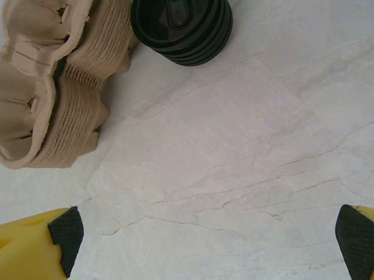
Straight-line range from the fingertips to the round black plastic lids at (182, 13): 21 cm.
